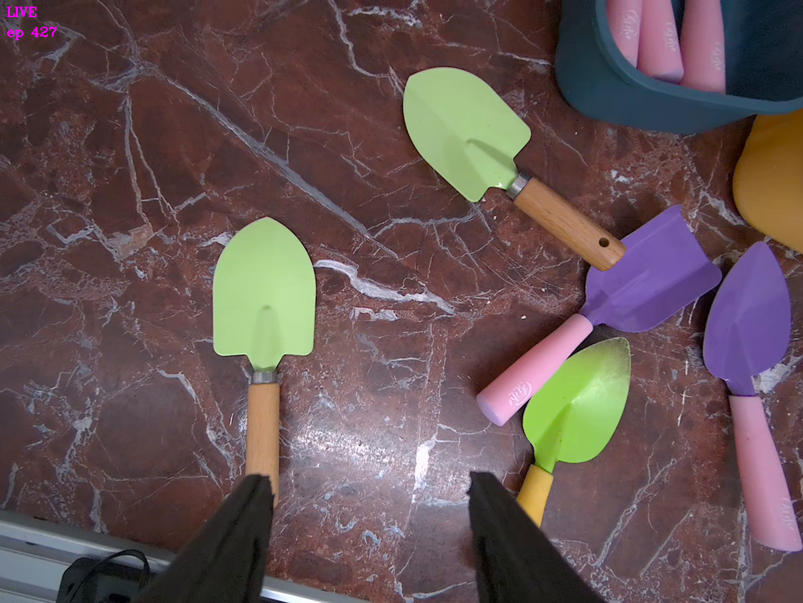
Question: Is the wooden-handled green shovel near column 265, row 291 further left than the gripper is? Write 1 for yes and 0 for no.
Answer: 1

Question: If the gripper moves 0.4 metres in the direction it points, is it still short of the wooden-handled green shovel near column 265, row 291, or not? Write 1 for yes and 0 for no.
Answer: 0

